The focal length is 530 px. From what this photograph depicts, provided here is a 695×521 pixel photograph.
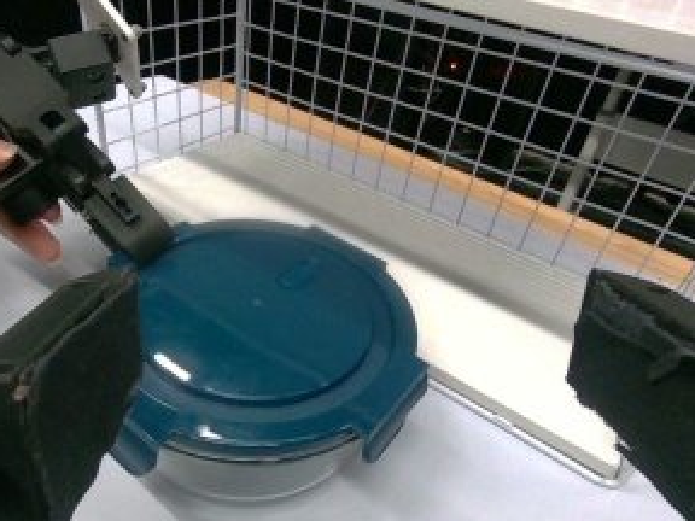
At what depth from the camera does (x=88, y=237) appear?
0.37 meters

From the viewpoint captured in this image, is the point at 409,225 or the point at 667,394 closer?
the point at 667,394

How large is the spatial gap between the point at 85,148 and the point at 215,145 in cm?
26.1

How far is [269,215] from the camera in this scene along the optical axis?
40.1 centimetres

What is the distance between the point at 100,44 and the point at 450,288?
258 millimetres

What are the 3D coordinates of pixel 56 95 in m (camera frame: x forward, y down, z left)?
(0.227, -0.075, 0.132)

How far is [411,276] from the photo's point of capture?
0.36 m

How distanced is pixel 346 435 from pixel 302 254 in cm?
10.6

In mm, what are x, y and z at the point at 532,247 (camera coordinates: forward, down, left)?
(425, -10, -144)

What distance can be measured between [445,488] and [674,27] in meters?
0.21

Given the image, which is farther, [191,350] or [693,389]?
[191,350]

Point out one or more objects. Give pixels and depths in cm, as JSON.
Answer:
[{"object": "container", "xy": [269, 329], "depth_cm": 22.2}]

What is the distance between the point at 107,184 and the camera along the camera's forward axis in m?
0.24

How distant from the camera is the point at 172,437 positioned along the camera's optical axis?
176 mm

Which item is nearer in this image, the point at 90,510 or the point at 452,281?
the point at 90,510

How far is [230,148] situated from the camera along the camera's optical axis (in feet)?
1.58

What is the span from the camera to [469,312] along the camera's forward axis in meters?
0.34

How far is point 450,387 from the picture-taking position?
29.8 cm
